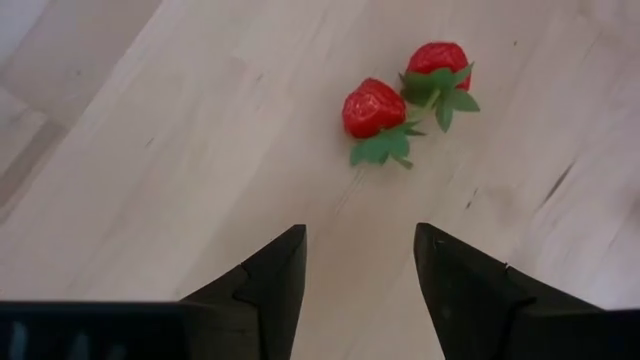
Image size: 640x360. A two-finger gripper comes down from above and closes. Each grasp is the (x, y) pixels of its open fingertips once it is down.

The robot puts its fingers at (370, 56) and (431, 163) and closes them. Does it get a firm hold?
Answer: Yes

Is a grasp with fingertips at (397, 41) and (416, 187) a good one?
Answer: Yes

